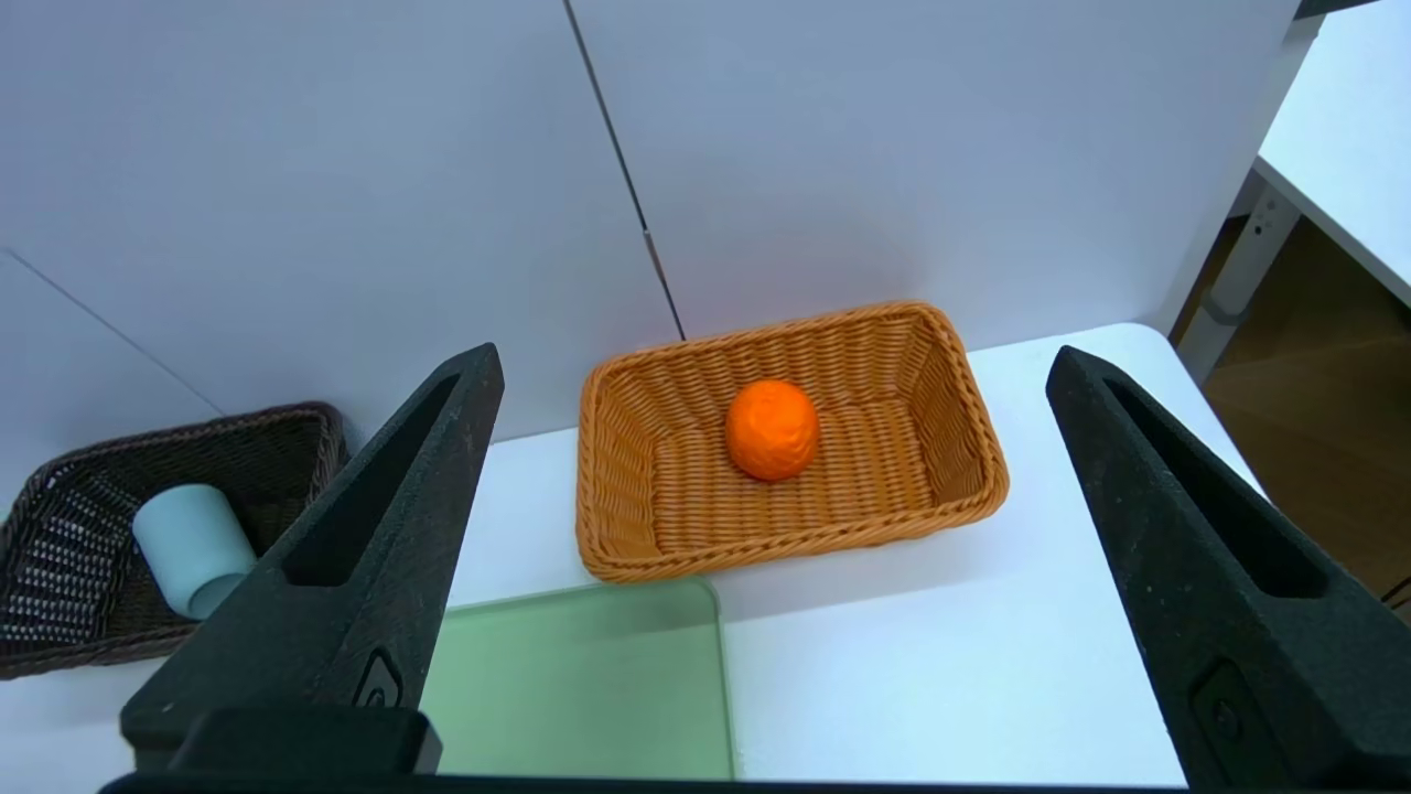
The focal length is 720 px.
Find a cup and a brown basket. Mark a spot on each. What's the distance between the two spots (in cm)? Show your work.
Cup: at (189, 533), depth ≈ 58.4 cm
Brown basket: at (904, 478), depth ≈ 56.7 cm
Difference in the image plane ≈ 58.6 cm
Depth difference = 58.4 - 56.7 = 1.7 cm
Distance = √(difference in the image plane² + depth difference²) = √(58.6² + 1.7²) = 58.6 cm
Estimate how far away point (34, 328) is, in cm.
52.3
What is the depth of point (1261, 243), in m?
0.861
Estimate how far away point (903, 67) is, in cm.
42.6
